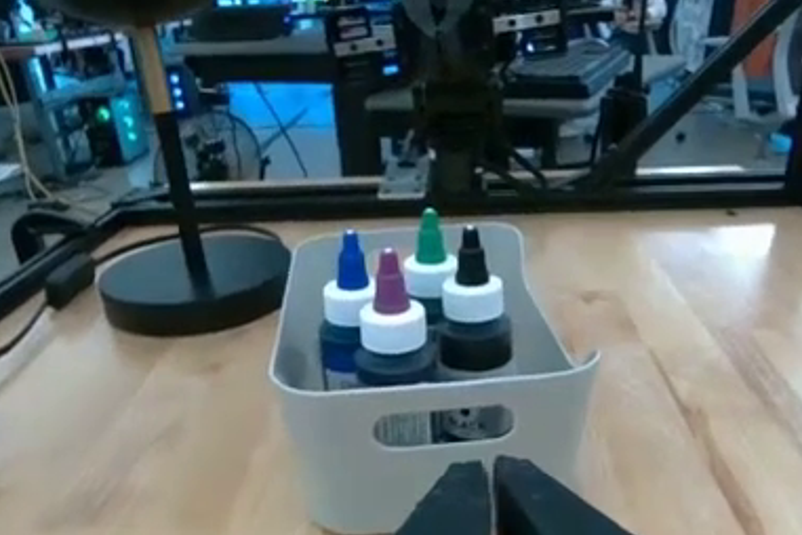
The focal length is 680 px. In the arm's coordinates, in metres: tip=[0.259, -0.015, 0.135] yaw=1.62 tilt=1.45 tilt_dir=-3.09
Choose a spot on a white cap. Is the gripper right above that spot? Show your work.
White cap: pixel (472, 304)
Spot straight below the gripper: below the image
Gap right in the image ≈ 0.011 m
Gap up in the image ≈ 0.189 m
Image right, in the arm's axes = (cos(yaw), sin(yaw)) = (cos(1.62), sin(1.62)) = (-0.049, 0.999)
Image up, in the arm's axes = (-sin(yaw), cos(yaw)) = (-0.999, -0.049)
Move = gap right × image right + gap up × image up = 0.011 × (-0.049, 0.999) + 0.189 × (-0.999, -0.049) = (-0.189, 0.002) m
New position = tip + move = (0.259, -0.015) + (-0.189, 0.002) = (0.070, -0.013) m
Distance to move = √((-0.189)² + 0.002²) = 0.189 m
Lined up (within 0.02 m)? 0.189 ≥ 0.02, so no
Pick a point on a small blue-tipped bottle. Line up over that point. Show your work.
Small blue-tipped bottle: pixel (346, 295)
Spot straight below the gripper: below the image
Gap right in the image ≈ -0.045 m
Gap up in the image ≈ 0.193 m
Image right, in the arm's axes = (cos(yaw), sin(yaw)) = (cos(1.62), sin(1.62)) = (-0.049, 0.999)
Image up, in the arm's axes = (-sin(yaw), cos(yaw)) = (-0.999, -0.049)
Move = gap right × image right + gap up × image up = -0.045 × (-0.049, 0.999) + 0.193 × (-0.999, -0.049) = (-0.191, -0.054) m
New position = tip + move = (0.259, -0.015) + (-0.191, -0.054) = (0.068, -0.069) m
Distance to move = √((-0.191)² + (-0.054)²) = 0.198 m
Lined up before moving (within 0.02 m)? 0.198 ≥ 0.02, so no
